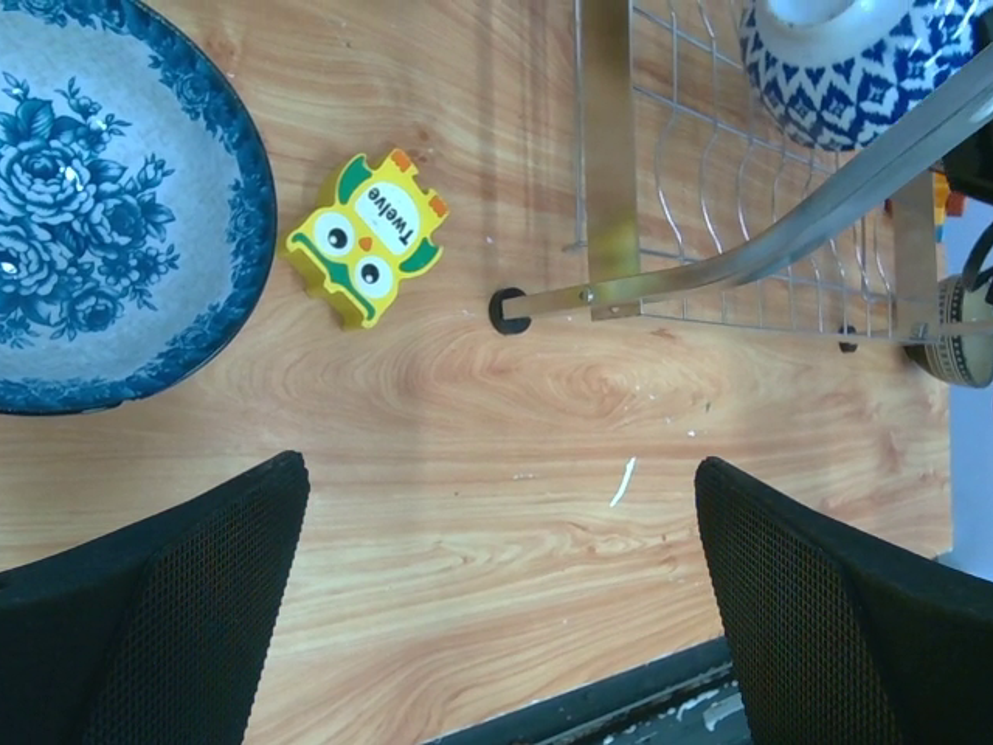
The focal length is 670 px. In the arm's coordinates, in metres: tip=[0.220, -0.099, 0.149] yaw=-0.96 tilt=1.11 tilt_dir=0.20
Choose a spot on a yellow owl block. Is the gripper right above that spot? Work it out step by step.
Yellow owl block: pixel (363, 247)
Going straight down, the gripper lands at: (269, 448)
Gap right in the image: about 0.027 m
Gap up in the image: about 0.081 m
Image right, in the arm's axes = (cos(yaw), sin(yaw)) = (cos(-0.96), sin(-0.96)) = (0.574, -0.819)
Image up, in the arm's axes = (-sin(yaw), cos(yaw)) = (0.819, 0.574)
Move = gap right * image right + gap up * image up = 0.027 * (0.574, -0.819) + 0.081 * (0.819, 0.574) = (0.082, 0.024) m
Goal = tip + move = (0.220, -0.099) + (0.082, 0.024) = (0.302, -0.075) m
Length of the move = sqrt(0.082^2 + 0.024^2) = 0.085 m
Lined up (within 0.02 m)? 0.085 >= 0.02, so no
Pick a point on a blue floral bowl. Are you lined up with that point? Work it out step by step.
Blue floral bowl: pixel (51, 182)
Going straight down, the gripper lands at: (269, 448)
Gap right in the image: about -0.079 m
Gap up in the image: about 0.083 m
Image right, in the arm's axes = (cos(yaw), sin(yaw)) = (cos(-0.96), sin(-0.96)) = (0.574, -0.819)
Image up, in the arm's axes = (-sin(yaw), cos(yaw)) = (0.819, 0.574)
Move = gap right * image right + gap up * image up = -0.079 * (0.574, -0.819) + 0.083 * (0.819, 0.574) = (0.023, 0.112) m
Goal = tip + move = (0.220, -0.099) + (0.023, 0.112) = (0.243, 0.013) m
Length of the move = sqrt(0.023^2 + 0.112^2) = 0.114 m
Lined up (within 0.02 m)? 0.114 >= 0.02, so no
